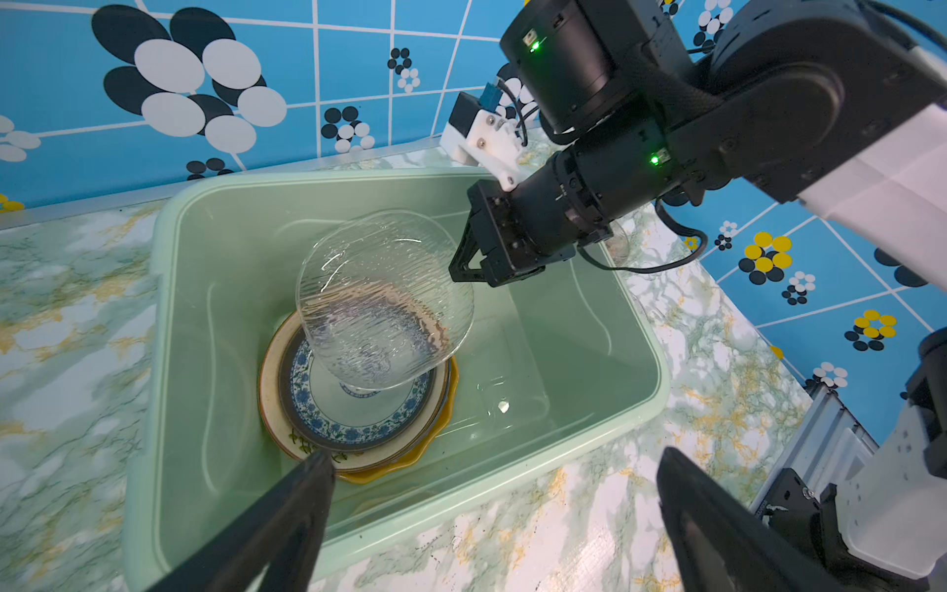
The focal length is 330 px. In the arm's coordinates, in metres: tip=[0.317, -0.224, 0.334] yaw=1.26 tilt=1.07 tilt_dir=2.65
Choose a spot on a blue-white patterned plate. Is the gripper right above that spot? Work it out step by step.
Blue-white patterned plate: pixel (359, 411)
Where the gripper would land: (421, 489)
Offset right in the image ≈ -0.052 m
Offset up in the image ≈ 0.071 m
Image right, in the arm's axes = (cos(yaw), sin(yaw)) = (cos(1.26), sin(1.26)) = (0.306, 0.952)
Image up, in the arm's axes = (-sin(yaw), cos(yaw)) = (-0.952, 0.306)
Move = offset right · image right + offset up · image up = -0.052 · (0.306, 0.952) + 0.071 · (-0.952, 0.306) = (-0.084, -0.028) m
Target = tip + move = (0.317, -0.224) + (-0.084, -0.028) = (0.233, -0.252) m
Distance to move = √((-0.084)² + (-0.028)²) = 0.089 m
Lined up (within 0.02 m)? 0.089 ≥ 0.02, so no
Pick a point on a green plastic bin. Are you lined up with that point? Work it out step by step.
Green plastic bin: pixel (246, 241)
Where the gripper would land: (421, 489)
Offset right in the image ≈ -0.163 m
Offset up in the image ≈ 0.173 m
Image right, in the arm's axes = (cos(yaw), sin(yaw)) = (cos(1.26), sin(1.26)) = (0.306, 0.952)
Image up, in the arm's axes = (-sin(yaw), cos(yaw)) = (-0.952, 0.306)
Move = offset right · image right + offset up · image up = -0.163 · (0.306, 0.952) + 0.173 · (-0.952, 0.306) = (-0.215, -0.102) m
Target = tip + move = (0.317, -0.224) + (-0.215, -0.102) = (0.102, -0.326) m
Distance to move = √((-0.215)² + (-0.102)²) = 0.238 m
Lined up (within 0.02 m)? 0.238 ≥ 0.02, so no
